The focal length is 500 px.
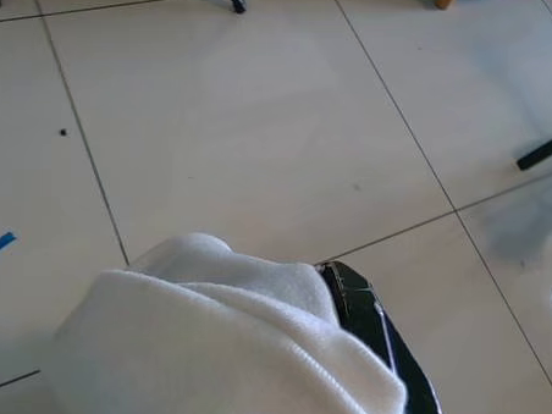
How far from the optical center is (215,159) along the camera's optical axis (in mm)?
849

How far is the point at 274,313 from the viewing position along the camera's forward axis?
0.233 ft

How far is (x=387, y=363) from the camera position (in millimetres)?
73

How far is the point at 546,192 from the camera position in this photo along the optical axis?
1.01m

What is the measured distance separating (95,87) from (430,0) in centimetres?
77.8

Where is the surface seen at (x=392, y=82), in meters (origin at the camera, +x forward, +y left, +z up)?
(1.012, -0.239, 0.256)

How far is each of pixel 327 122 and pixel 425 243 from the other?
0.29 meters

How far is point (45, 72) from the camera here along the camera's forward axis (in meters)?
0.84

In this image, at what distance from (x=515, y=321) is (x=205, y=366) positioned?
36.73 inches

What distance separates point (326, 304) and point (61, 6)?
96.8cm

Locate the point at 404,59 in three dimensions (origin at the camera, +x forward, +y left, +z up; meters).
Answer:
(1.047, -0.274, 0.314)

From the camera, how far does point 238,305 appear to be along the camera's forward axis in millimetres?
73

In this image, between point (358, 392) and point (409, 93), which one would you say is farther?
point (409, 93)

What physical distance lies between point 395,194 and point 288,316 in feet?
2.84

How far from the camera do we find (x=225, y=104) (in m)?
0.89

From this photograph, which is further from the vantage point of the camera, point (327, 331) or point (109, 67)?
point (109, 67)

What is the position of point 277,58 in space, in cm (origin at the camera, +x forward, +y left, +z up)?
(96.1, -0.3, 28.8)

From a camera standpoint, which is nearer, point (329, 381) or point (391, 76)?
point (329, 381)

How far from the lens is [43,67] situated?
838mm

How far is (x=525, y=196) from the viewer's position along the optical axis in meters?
0.99

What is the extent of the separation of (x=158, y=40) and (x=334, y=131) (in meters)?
0.36
